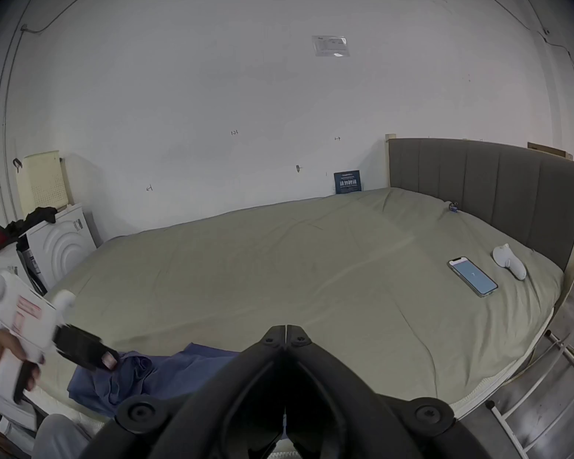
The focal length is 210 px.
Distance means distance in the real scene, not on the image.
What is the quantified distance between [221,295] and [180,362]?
203 millimetres

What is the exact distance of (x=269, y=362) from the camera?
74mm

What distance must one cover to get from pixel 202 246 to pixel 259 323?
49.4cm

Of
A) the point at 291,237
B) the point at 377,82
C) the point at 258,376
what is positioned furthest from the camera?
the point at 377,82

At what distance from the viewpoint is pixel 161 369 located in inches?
10.22

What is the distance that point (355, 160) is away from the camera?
4.074 feet

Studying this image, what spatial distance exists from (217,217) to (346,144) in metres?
0.889

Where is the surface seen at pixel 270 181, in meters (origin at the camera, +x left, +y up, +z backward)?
(0.097, 0.290, -1.248)

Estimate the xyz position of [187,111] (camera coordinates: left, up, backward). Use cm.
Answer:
(59.6, 71.3, -104.8)

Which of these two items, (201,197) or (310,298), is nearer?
(310,298)

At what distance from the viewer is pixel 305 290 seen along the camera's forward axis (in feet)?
1.475

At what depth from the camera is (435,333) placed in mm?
270

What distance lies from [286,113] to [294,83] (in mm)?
201

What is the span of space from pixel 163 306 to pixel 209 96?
1.149 metres

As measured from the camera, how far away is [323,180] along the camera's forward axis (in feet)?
4.178

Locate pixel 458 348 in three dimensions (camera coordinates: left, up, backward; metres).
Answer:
(-0.281, -0.189, -0.228)

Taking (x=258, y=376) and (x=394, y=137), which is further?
(x=394, y=137)

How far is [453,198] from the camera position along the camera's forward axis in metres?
0.669

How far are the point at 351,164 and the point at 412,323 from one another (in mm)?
1122

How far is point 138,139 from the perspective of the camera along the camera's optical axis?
1.061 meters

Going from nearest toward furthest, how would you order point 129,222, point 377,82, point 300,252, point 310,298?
point 310,298 → point 300,252 → point 377,82 → point 129,222

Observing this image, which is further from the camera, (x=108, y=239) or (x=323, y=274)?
(x=108, y=239)

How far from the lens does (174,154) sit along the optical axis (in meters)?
1.128
